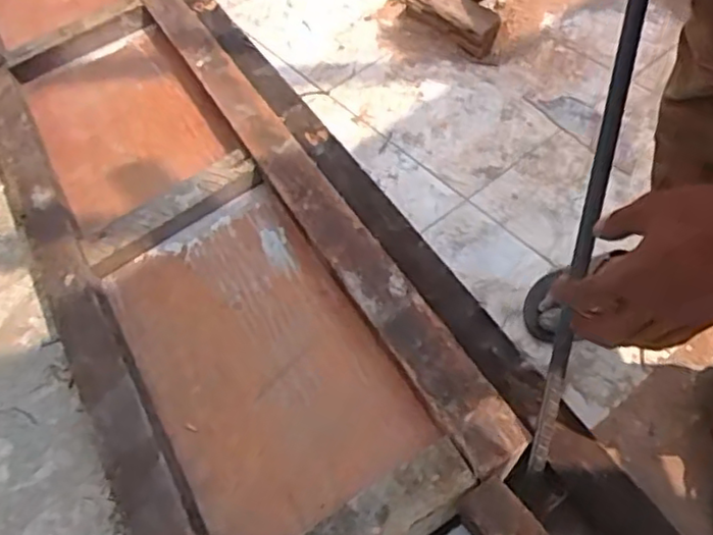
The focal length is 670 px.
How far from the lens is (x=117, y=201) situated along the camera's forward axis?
1.113m

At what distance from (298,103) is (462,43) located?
353mm

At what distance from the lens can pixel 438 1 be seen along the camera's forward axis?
131.9 centimetres

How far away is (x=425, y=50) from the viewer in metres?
1.295

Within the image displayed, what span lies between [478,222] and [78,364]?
58.7 centimetres

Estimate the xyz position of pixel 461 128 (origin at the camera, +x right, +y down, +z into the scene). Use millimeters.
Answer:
(186, -243, 1160)

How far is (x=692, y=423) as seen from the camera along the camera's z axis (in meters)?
0.769

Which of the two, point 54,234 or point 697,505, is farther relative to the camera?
point 54,234

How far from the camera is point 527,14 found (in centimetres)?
133.4

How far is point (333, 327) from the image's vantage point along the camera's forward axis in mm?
907

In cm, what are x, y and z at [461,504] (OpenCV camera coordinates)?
(10.8, 24.2, 66.8)

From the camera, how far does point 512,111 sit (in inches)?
45.83

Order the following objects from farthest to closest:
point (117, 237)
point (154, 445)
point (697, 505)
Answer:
point (117, 237) → point (154, 445) → point (697, 505)

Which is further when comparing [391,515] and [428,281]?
[428,281]

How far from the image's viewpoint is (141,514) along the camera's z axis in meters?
0.752

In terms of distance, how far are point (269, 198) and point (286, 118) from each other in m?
0.146

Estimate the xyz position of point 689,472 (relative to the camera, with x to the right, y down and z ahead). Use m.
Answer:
(0.390, 0.241, 0.738)

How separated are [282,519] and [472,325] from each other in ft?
1.019

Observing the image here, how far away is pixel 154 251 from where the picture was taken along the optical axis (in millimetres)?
1033

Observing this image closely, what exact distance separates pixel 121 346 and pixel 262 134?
0.386 m

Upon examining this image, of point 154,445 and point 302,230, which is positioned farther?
point 302,230

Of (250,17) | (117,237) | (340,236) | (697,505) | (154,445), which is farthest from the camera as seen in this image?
(250,17)

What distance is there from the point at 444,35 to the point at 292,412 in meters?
0.811
